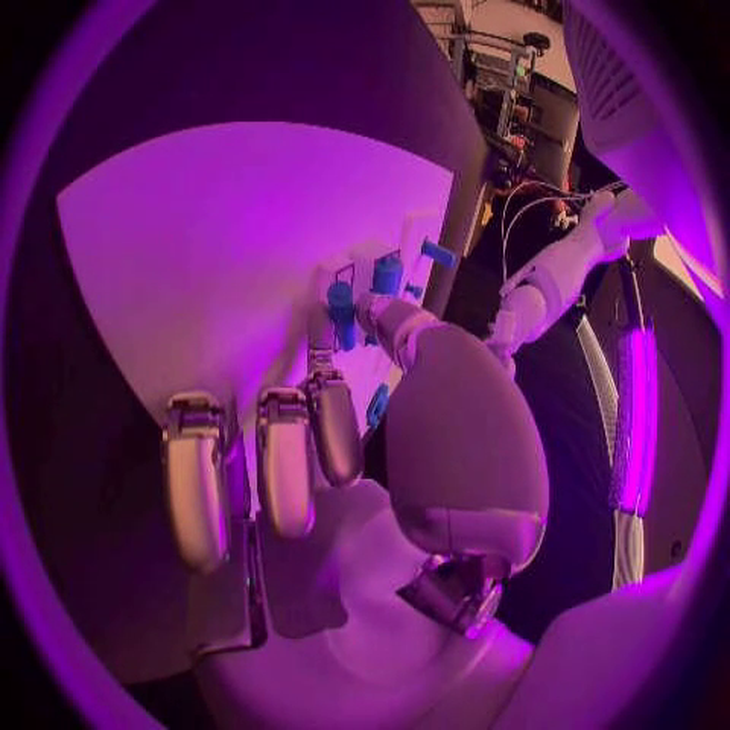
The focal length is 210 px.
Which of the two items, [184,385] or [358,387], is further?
[358,387]

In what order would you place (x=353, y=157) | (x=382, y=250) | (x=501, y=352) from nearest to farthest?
(x=353, y=157) < (x=382, y=250) < (x=501, y=352)

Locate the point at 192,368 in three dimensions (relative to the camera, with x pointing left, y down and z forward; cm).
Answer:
(7.8, 0.2, 7.6)

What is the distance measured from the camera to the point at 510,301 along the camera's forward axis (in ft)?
1.107

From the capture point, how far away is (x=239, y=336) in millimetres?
93

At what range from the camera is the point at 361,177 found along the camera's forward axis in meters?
0.114

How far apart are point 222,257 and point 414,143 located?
18.0cm

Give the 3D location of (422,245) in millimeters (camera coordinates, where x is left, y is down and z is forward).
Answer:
(-78, -120, 238)

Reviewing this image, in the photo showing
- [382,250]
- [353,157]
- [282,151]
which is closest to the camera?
[282,151]

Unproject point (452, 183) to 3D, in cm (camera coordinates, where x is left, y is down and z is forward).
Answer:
(-15.1, -23.7, 26.8)

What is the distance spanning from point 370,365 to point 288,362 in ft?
0.494

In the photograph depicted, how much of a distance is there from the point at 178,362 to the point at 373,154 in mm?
151

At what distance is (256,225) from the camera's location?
77 millimetres

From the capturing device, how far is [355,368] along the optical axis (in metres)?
0.230

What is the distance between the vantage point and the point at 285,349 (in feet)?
0.411

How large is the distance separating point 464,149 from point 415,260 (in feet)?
0.747

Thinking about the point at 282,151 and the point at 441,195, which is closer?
the point at 282,151

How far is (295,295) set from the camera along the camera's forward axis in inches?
4.52

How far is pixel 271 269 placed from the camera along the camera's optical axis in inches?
3.71

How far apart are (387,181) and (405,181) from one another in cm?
3.4

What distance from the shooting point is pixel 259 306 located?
9.7 centimetres

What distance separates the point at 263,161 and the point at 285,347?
85mm

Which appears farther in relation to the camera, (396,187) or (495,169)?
(495,169)
